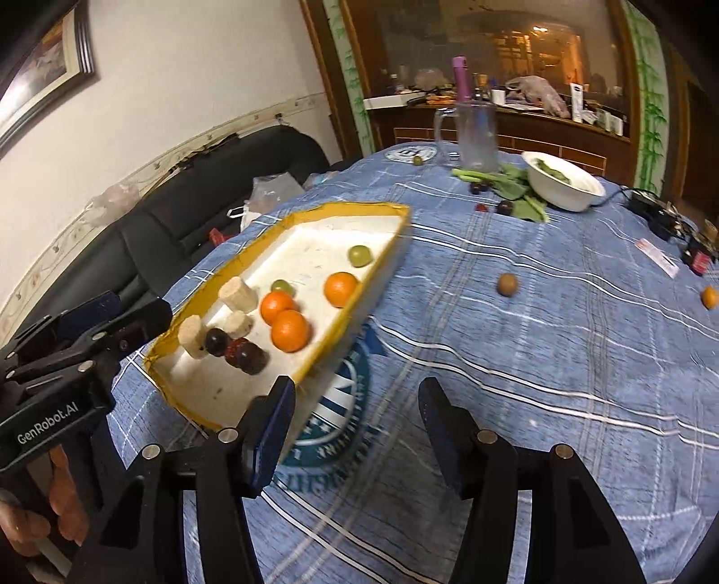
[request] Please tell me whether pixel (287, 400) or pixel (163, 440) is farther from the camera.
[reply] pixel (163, 440)
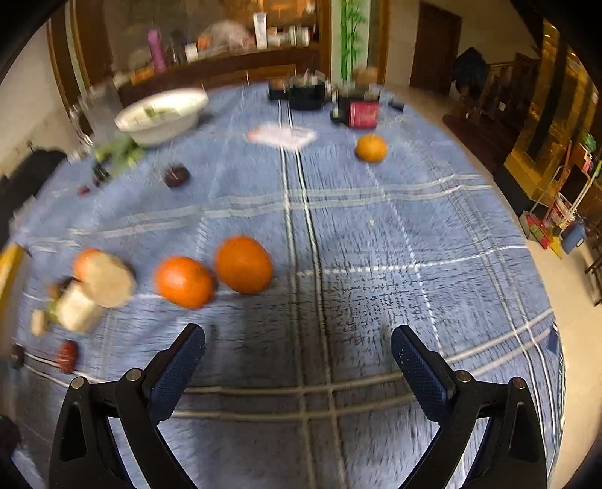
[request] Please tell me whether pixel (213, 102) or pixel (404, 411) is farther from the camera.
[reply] pixel (213, 102)
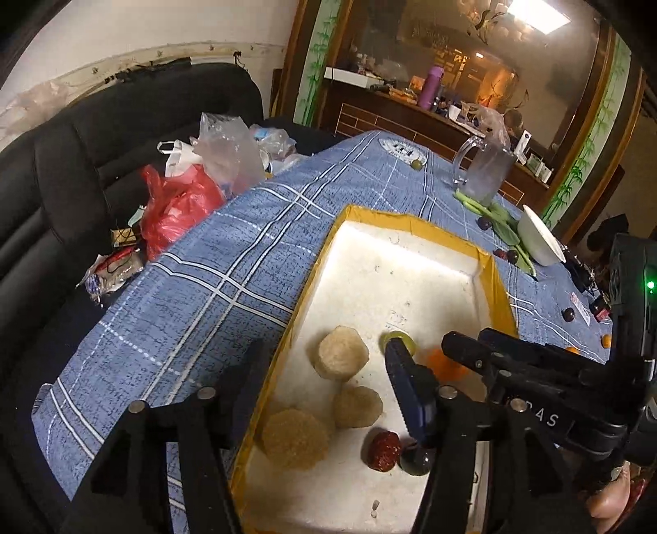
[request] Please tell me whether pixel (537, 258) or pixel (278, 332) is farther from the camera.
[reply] pixel (537, 258)
